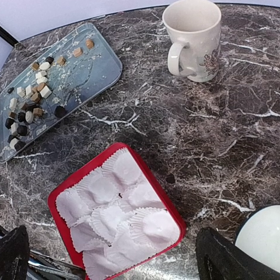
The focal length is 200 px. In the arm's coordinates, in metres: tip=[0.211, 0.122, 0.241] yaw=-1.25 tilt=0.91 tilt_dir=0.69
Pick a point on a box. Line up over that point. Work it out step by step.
Box: at (56, 201)
Where the gripper would land: (173, 223)
Gap right in the picture ≈ -0.212 m
Gap up in the picture ≈ 0.040 m
Picture right, in the arm's axes = (cos(yaw), sin(yaw)) = (cos(-1.25), sin(-1.25)) = (0.315, -0.949)
Picture up, in the arm's axes = (-sin(yaw), cos(yaw)) = (0.949, 0.315)
Move = gap right × picture right + gap up × picture up = -0.212 × (0.315, -0.949) + 0.040 × (0.949, 0.315) = (-0.029, 0.214) m
Goal = tip + move = (0.211, 0.122) + (-0.029, 0.214) = (0.182, 0.336) m
Length of the move = √((-0.029)² + 0.214²) = 0.216 m
Lined up to begin with (within 0.02 m)? 0.216 ≥ 0.02, so no
